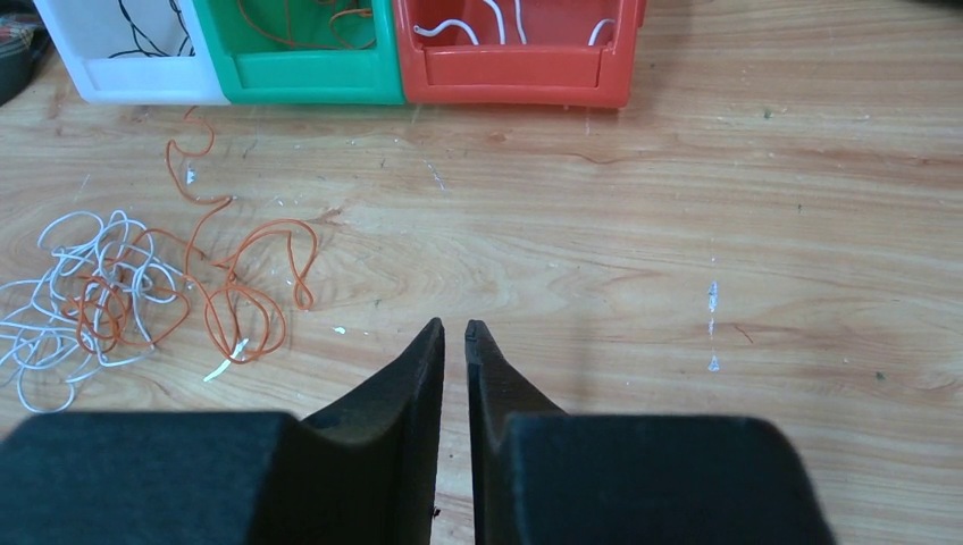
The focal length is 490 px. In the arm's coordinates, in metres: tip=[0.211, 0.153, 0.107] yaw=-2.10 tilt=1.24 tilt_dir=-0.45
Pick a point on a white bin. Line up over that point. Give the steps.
White bin: at (132, 78)
Going straight down, the gripper lands at: (511, 378)
Gap right in the picture ~ -0.239 m
Gap up in the picture ~ 0.194 m
Picture right, in the arm's axes = (cos(yaw), sin(yaw)) = (cos(-2.10), sin(-2.10)) = (-0.505, -0.863)
Picture up, in the arm's axes = (-sin(yaw), cos(yaw)) = (0.863, -0.505)
Move = gap right * picture right + gap up * picture up = -0.239 * (-0.505, -0.863) + 0.194 * (0.863, -0.505) = (0.288, 0.108) m
Target = tip + move = (0.211, 0.153) + (0.288, 0.108) = (0.499, 0.261) m
Length of the move = sqrt(0.288**2 + 0.108**2) = 0.308 m
Lined up before the move (within 0.02 m)? 0.308 >= 0.02, so no
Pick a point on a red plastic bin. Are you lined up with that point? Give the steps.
Red plastic bin: at (557, 70)
Going straight down, the gripper lands at: (511, 378)
Gap right in the picture ~ 0.034 m
Gap up in the picture ~ 0.145 m
Picture right, in the arm's axes = (cos(yaw), sin(yaw)) = (cos(-2.10), sin(-2.10)) = (-0.505, -0.863)
Picture up, in the arm's axes = (-sin(yaw), cos(yaw)) = (0.863, -0.505)
Move = gap right * picture right + gap up * picture up = 0.034 * (-0.505, -0.863) + 0.145 * (0.863, -0.505) = (0.108, -0.103) m
Target = tip + move = (0.211, 0.153) + (0.108, -0.103) = (0.319, 0.050) m
Length of the move = sqrt(0.108**2 + (-0.103)**2) = 0.149 m
Lined up (within 0.02 m)? 0.149 >= 0.02, so no
